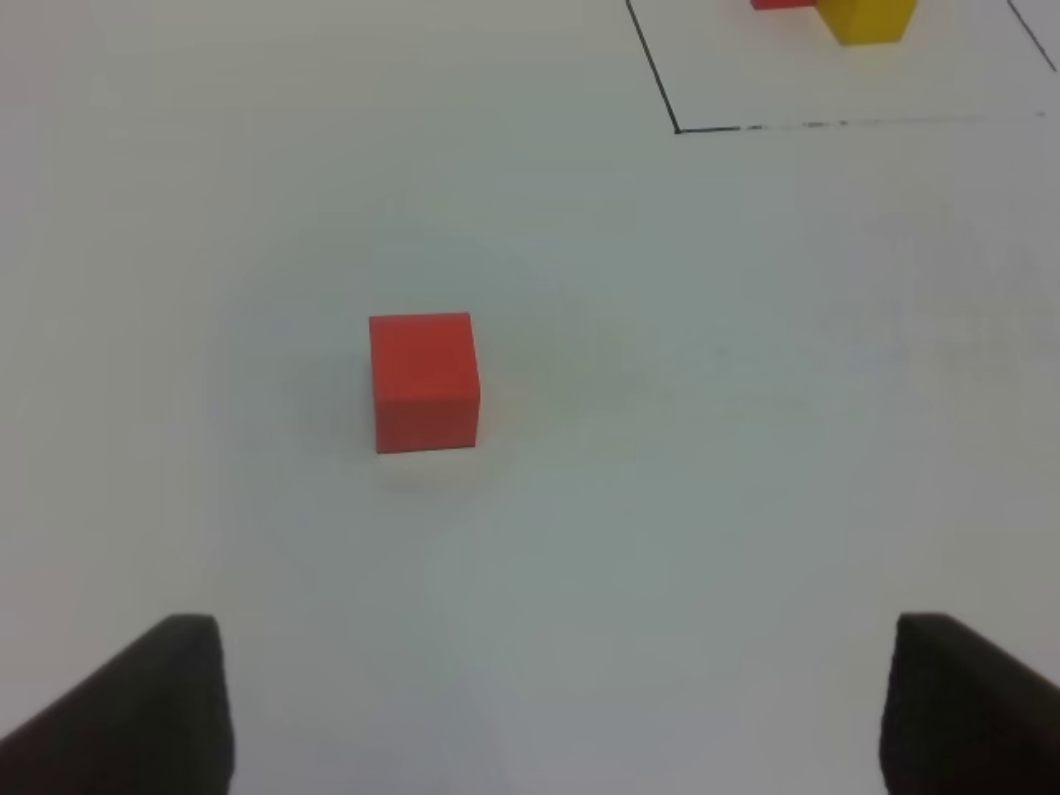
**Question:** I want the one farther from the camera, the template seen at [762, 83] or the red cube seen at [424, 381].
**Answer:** the template

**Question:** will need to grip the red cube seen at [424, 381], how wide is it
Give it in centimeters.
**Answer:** 3.7 centimetres

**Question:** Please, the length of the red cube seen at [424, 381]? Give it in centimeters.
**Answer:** 5.3 centimetres

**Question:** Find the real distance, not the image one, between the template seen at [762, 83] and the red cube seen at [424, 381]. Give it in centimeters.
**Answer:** 28.9 centimetres

